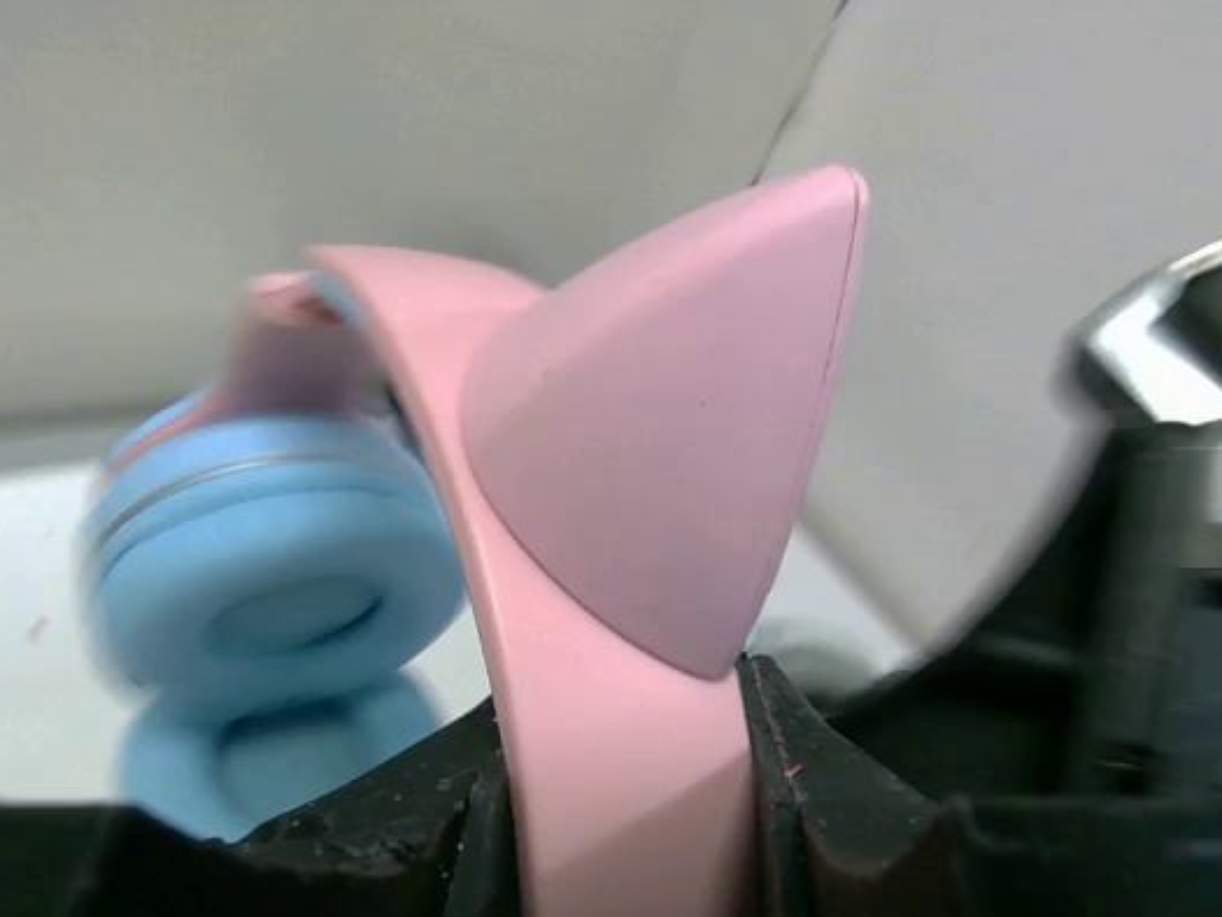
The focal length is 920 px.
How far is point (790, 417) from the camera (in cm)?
9.5
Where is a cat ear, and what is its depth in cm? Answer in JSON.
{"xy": [650, 443], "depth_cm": 9.0}
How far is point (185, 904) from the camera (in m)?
0.04
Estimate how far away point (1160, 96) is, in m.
0.57
